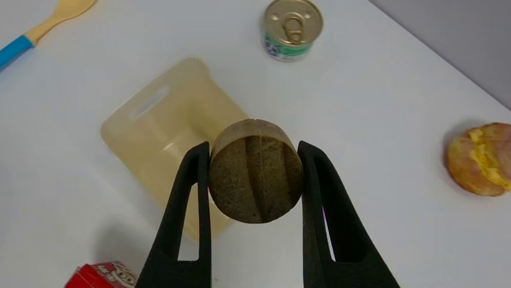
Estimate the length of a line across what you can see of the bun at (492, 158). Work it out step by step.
True span ≈ 7.4 cm
Edges: (484, 124), (502, 194)
Span in pixels = √((502 − 484)² + (194 − 124)²) = 72 px
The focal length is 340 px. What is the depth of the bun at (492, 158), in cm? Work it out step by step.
Distance from the camera = focal length × true span / span in pixels = 340 × 7.4 / 72 = 34.9 cm
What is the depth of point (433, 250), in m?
0.359
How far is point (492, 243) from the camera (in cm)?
36.3
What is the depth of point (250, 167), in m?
0.091
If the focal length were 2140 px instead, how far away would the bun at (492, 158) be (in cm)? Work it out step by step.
Distance from the camera = focal length × true span / span in pixels = 2140 × 7.4 / 72 = 219.9 cm
